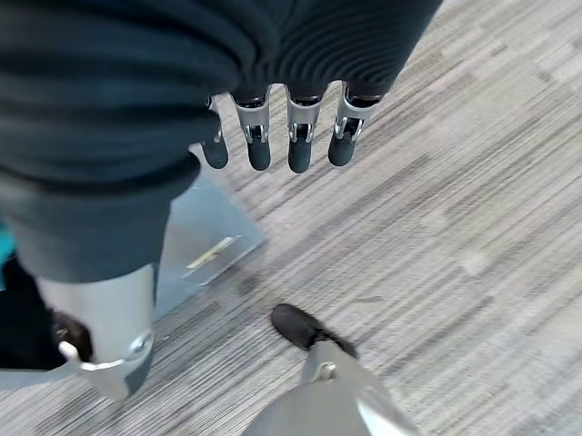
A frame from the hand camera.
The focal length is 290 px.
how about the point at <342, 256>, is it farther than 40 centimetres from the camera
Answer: yep
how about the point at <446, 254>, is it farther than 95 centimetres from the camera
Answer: nope
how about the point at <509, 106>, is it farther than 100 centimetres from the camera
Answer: nope
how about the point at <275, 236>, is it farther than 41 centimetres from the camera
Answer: yep
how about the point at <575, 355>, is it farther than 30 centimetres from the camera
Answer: yep
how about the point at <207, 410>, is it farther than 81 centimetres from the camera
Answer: nope
